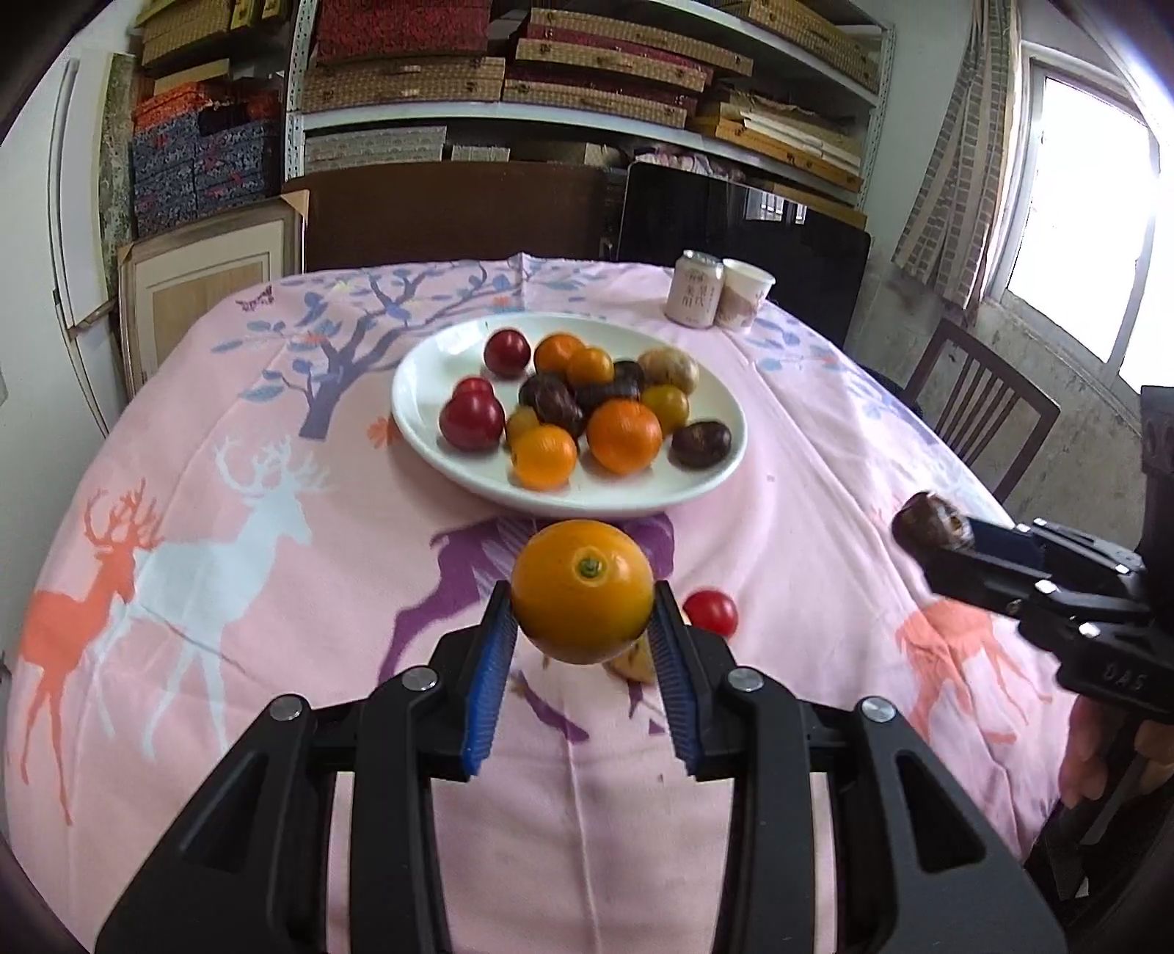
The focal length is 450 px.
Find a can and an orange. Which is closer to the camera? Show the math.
Can: pixel (694, 288), depth ≈ 50.4 cm
Orange: pixel (582, 589), depth ≈ 9.6 cm
Depths: 9.6 < 50.4
Closer: orange
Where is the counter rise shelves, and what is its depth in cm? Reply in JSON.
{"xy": [588, 119], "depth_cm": 93.8}
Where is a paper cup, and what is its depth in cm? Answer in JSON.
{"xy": [745, 292], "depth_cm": 50.9}
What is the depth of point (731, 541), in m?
0.269
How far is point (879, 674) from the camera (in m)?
0.202
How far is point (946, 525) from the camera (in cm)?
13.1
